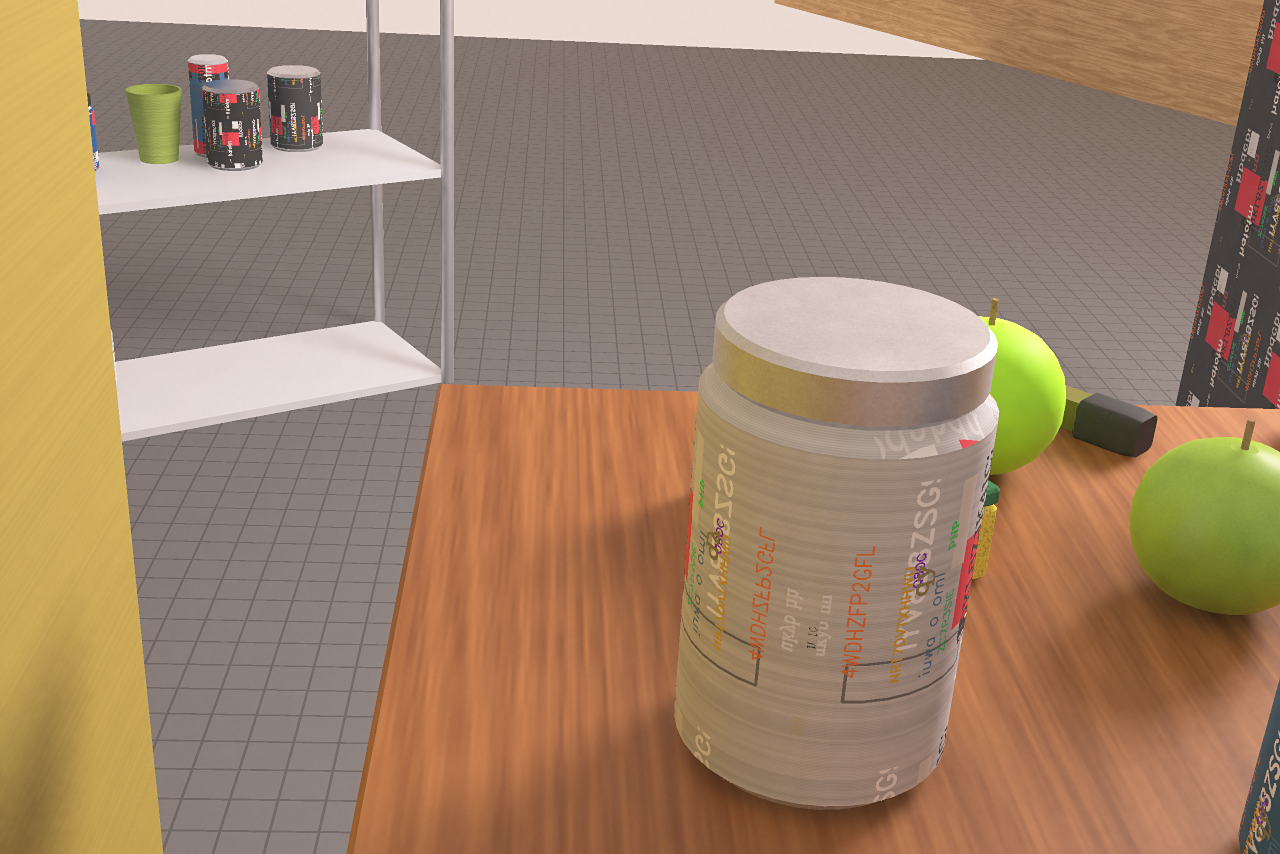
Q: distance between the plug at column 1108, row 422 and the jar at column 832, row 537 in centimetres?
29.1
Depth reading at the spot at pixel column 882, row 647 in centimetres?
36.8
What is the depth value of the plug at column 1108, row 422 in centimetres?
60.6
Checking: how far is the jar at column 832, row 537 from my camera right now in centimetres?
35.4
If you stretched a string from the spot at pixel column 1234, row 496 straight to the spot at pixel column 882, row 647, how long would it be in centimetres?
16.5
